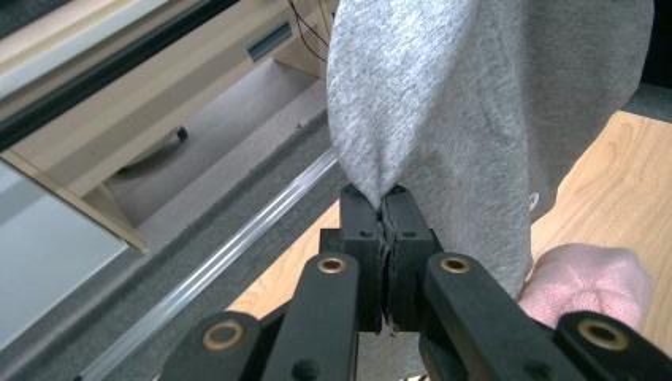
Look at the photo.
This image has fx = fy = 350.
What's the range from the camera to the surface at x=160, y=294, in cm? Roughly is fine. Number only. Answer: 120
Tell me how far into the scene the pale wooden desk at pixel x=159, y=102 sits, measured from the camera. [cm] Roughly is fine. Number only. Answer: 116
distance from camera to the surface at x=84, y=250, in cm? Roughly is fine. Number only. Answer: 118
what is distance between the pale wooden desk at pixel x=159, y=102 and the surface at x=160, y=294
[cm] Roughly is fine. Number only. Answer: 67
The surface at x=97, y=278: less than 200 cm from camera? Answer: Yep
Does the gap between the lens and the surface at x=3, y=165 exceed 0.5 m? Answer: Yep
